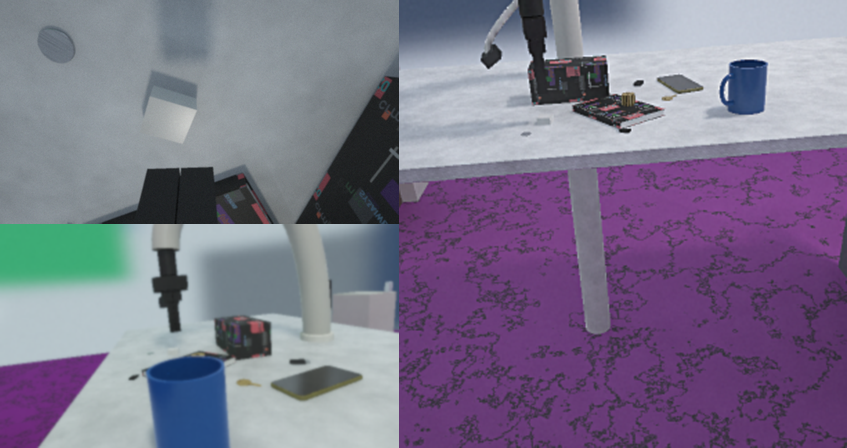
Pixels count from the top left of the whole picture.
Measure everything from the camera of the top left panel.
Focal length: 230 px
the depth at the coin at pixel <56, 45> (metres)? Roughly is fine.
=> 0.13 m
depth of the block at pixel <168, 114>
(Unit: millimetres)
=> 140 mm
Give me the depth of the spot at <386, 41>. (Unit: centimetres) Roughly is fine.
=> 13 cm
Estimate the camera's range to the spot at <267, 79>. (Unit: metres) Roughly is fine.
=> 0.14 m
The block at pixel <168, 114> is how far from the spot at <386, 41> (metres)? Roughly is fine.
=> 0.14 m
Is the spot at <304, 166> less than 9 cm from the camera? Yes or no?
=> no
